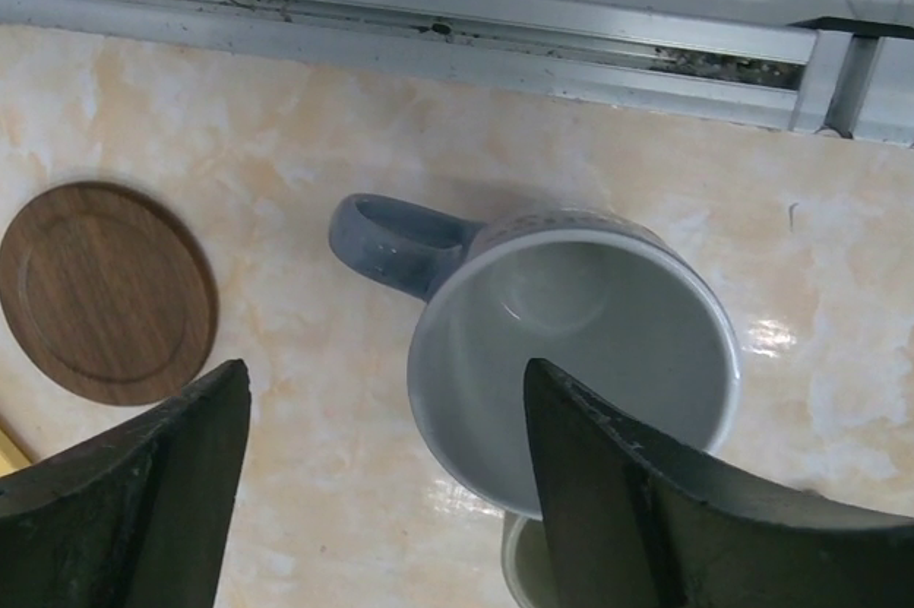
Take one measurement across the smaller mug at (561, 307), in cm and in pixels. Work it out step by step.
True span ≈ 6.0 cm
Edges: (407, 382), (675, 253)
Apparent span = √((675 − 407)² + (382 − 253)²) = 297 px
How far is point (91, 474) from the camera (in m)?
0.081
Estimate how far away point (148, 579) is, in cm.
8.6
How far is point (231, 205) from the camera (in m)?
0.227
